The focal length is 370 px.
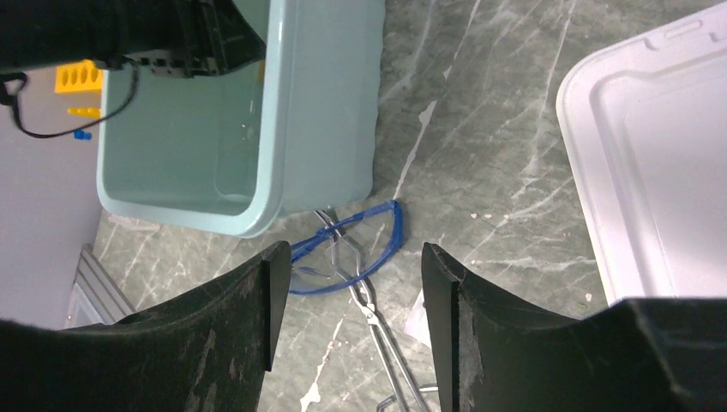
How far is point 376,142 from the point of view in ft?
1.100

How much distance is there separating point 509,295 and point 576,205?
0.194 metres

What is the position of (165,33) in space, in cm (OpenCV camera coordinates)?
(-14.0, -11.7, 25.3)

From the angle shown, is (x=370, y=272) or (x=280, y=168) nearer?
(x=280, y=168)

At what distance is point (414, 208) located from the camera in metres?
0.313

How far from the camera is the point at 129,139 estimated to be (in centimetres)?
32.0

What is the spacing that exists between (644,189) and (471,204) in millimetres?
110

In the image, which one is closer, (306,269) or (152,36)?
(152,36)

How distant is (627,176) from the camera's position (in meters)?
0.222

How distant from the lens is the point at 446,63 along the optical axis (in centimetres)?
30.0

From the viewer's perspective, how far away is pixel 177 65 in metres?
0.281

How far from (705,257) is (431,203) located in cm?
17.2

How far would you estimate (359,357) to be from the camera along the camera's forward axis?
0.338 metres

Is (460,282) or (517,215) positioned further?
(517,215)

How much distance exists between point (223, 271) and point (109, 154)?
0.623 ft

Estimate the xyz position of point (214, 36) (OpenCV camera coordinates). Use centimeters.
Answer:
(-11.3, -12.2, 26.9)

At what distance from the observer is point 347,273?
1.140ft

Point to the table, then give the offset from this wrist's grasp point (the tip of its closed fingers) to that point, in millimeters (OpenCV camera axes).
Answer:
(489, 172), offset (95, -43, 131)
